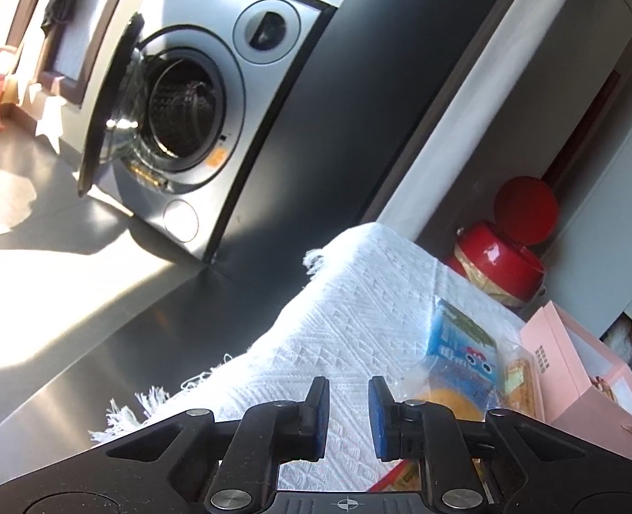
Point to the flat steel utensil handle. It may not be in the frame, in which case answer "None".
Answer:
None
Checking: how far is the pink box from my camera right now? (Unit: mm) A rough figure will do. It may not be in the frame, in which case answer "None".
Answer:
About 291 mm from the camera.
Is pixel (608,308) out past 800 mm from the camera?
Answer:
Yes
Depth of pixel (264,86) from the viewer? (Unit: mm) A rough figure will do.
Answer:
It's 934 mm away.
